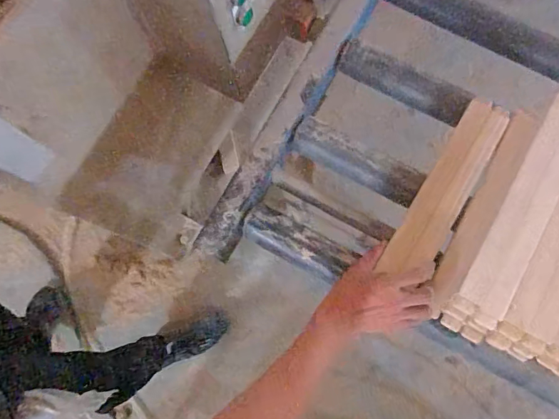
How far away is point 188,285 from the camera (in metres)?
1.395

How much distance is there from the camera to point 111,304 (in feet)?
4.587

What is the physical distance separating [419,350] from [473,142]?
94.6 cm

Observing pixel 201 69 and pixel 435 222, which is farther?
pixel 201 69

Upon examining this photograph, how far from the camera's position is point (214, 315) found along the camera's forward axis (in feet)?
4.407

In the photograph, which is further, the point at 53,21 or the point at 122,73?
the point at 122,73

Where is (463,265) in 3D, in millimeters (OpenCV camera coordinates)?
(234, 71, 551)

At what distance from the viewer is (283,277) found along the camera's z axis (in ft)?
4.358

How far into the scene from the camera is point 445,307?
54.0 cm

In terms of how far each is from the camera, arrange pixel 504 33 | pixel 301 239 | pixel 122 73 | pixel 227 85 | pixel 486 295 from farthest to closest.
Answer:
pixel 227 85, pixel 122 73, pixel 504 33, pixel 301 239, pixel 486 295

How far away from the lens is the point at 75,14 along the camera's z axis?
646mm

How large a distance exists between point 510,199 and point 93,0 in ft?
2.055

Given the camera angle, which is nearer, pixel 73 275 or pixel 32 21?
pixel 32 21

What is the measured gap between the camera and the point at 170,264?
1.417 metres

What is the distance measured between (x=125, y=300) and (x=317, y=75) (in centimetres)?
101.9

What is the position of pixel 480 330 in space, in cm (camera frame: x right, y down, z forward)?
(25.5, 15.4, 54.5)

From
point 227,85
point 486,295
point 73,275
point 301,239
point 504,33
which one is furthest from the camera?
point 73,275

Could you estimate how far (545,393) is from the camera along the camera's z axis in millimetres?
577

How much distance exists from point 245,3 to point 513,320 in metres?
0.551

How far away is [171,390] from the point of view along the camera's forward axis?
1.272 meters

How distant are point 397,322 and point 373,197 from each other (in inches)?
24.91

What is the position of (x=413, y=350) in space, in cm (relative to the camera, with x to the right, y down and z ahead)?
(42.9, 44.7, 138.0)

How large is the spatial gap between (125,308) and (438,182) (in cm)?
108.3
